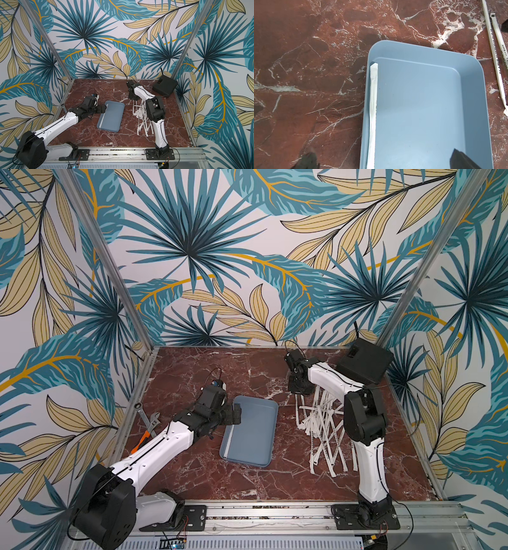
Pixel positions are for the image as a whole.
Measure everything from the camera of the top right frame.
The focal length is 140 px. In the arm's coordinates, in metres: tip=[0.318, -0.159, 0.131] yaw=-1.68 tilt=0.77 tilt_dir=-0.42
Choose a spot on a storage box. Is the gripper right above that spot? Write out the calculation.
Storage box: pixel (419, 105)
Where the gripper would land: (362, 137)
Error right in the picture ≈ 0.089 m
Error up in the picture ≈ 0.042 m
Picture right, in the arm's axes = (cos(yaw), sin(yaw)) = (cos(-1.68), sin(-1.68)) = (-0.109, -0.994)
Picture up, in the arm's axes = (-sin(yaw), cos(yaw)) = (0.994, -0.109)
Move = error right × picture right + error up × picture up = 0.089 × (-0.109, -0.994) + 0.042 × (0.994, -0.109) = (0.032, -0.093) m
Goal = tip + move = (0.318, -0.159) + (0.032, -0.093) = (0.350, -0.252) m
Distance to move = √(0.032² + (-0.093)²) = 0.098 m
Lined up (within 0.02 m)? 0.098 ≥ 0.02, so no
